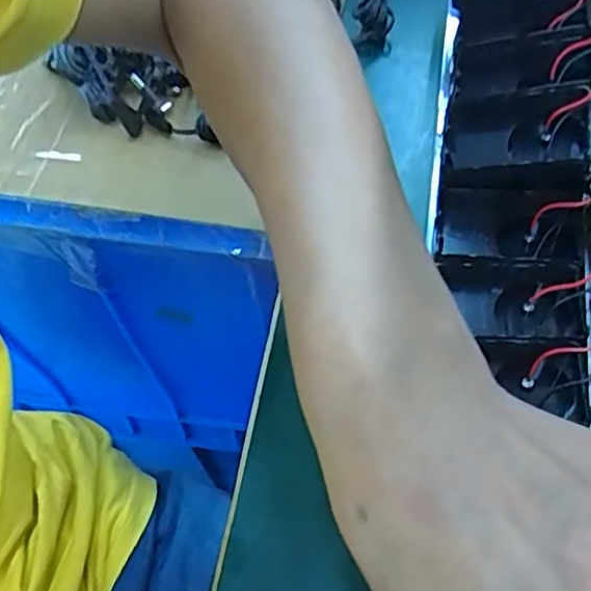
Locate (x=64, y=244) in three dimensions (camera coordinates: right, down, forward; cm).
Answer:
(-15.3, -2.6, 48.2)

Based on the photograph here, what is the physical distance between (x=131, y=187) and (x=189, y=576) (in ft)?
0.878

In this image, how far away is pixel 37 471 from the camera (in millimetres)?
394

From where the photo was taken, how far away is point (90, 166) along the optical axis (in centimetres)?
49.5

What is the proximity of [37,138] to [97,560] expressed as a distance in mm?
297

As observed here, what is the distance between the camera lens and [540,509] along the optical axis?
149 mm

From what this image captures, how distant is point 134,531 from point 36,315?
0.823 ft

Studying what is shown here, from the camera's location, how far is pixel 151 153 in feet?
1.646

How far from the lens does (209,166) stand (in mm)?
485

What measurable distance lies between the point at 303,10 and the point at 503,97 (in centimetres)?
12.2

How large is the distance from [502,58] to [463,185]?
0.081 m

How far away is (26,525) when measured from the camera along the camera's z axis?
373 millimetres

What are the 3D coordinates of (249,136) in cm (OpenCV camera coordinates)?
(-1.4, -5.4, 25.5)

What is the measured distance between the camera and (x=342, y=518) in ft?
0.579

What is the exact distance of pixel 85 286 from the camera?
0.521 m

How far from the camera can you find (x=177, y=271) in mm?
487

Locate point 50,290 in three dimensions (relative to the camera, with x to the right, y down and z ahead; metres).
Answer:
(-0.187, 0.006, 0.543)
